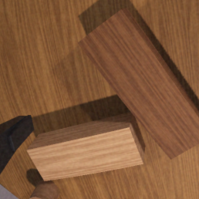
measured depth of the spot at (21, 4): 21 centimeters
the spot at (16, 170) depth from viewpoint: 28 centimeters
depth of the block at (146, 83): 18 centimeters
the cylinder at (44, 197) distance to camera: 25 centimeters
